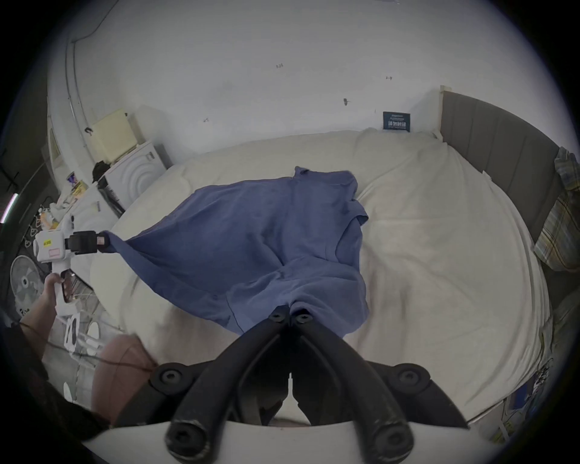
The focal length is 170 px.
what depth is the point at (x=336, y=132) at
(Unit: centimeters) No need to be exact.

Estimated at 85 centimeters.

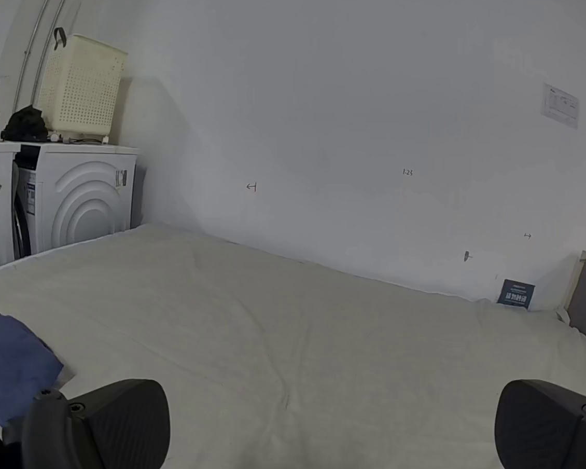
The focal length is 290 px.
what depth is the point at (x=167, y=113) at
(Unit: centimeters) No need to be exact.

Estimated at 139 centimeters.

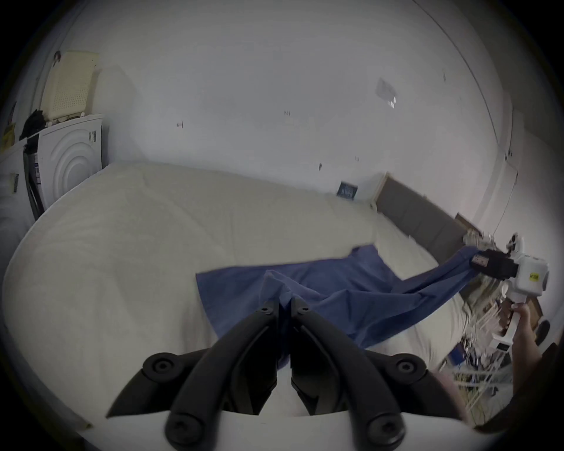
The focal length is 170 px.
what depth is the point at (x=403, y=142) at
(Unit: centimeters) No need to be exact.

Estimated at 110 centimeters.

